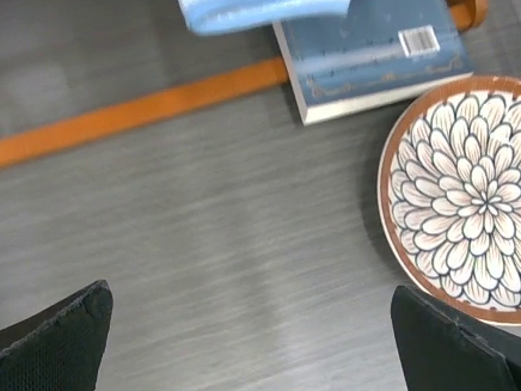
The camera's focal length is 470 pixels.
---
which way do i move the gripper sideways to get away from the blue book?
Left.
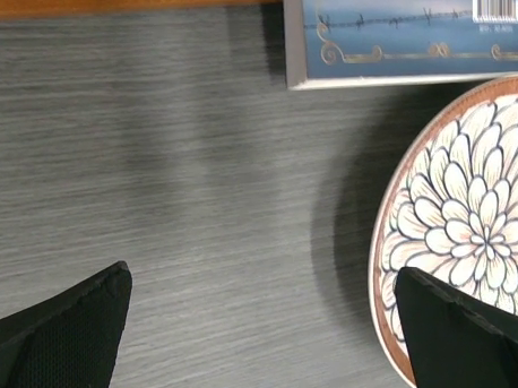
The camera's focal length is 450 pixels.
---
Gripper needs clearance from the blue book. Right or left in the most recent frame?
Left.
